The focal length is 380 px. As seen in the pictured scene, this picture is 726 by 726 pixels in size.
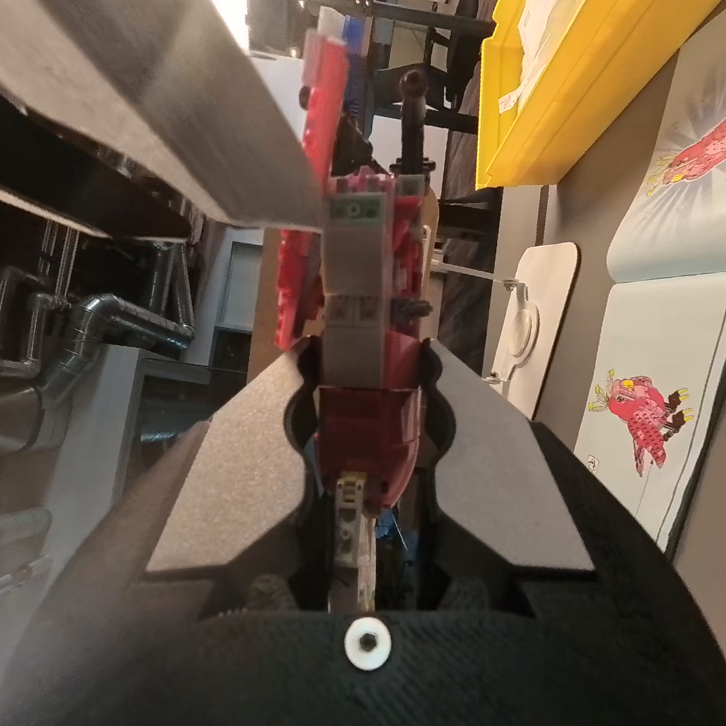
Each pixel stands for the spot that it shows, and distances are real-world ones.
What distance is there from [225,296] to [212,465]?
14.779ft

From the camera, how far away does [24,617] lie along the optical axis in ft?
8.275

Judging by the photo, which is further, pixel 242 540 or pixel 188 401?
pixel 188 401

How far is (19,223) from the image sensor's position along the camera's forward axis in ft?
8.662

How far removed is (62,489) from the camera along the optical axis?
2.651 m

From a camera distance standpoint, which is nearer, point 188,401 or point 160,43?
point 160,43

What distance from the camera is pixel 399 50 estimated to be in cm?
300.3

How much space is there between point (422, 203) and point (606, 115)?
1.329ft

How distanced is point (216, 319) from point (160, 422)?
1229 millimetres

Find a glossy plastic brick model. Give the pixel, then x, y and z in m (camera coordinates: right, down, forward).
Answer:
[363, 399], at (0.000, 0.011, 0.107)

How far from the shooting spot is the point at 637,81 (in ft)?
1.147

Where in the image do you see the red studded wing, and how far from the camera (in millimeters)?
[325, 106], 82 millimeters

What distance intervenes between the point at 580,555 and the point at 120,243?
12.623 ft

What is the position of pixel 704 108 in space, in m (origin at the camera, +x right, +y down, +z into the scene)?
(0.249, -0.184, 0.283)

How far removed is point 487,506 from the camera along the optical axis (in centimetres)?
7.1

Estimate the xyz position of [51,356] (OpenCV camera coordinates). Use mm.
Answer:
(-2067, -31, 2616)

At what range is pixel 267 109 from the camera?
0.202 feet

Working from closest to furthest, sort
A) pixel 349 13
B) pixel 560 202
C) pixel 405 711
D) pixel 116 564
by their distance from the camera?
pixel 405 711
pixel 116 564
pixel 560 202
pixel 349 13

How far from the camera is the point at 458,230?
9.903 feet
